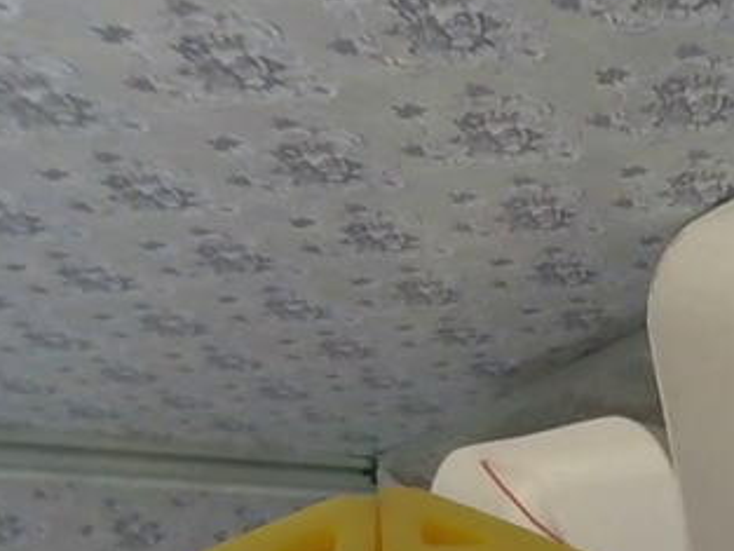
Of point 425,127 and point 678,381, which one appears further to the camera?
point 678,381

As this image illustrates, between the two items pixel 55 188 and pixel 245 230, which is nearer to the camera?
pixel 55 188

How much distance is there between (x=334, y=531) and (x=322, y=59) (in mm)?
299

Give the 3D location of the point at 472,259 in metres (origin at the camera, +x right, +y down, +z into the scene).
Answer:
(0.062, -0.010, 0.542)

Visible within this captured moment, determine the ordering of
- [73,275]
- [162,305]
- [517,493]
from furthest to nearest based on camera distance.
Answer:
[517,493], [162,305], [73,275]

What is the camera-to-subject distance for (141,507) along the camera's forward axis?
2.944ft

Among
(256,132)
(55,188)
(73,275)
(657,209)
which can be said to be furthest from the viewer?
(73,275)

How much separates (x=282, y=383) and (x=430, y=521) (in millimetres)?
670

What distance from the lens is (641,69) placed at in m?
0.376

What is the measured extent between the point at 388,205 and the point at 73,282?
205 mm

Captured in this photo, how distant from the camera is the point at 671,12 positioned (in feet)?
1.130

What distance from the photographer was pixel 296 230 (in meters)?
0.501

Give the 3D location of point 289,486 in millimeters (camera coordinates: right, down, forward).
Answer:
(-80, 215, 966)

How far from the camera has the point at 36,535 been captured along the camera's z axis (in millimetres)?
845

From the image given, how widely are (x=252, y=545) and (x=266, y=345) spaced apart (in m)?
0.587

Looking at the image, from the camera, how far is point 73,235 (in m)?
0.497

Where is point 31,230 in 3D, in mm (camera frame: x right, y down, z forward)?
(-179, -24, 489)

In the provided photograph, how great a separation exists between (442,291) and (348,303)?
6.2cm

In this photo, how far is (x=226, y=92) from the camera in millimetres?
380

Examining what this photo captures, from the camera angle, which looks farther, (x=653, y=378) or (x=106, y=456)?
(x=106, y=456)

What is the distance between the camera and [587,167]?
0.451 metres

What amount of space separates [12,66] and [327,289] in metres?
0.266

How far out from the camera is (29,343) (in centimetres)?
64.6
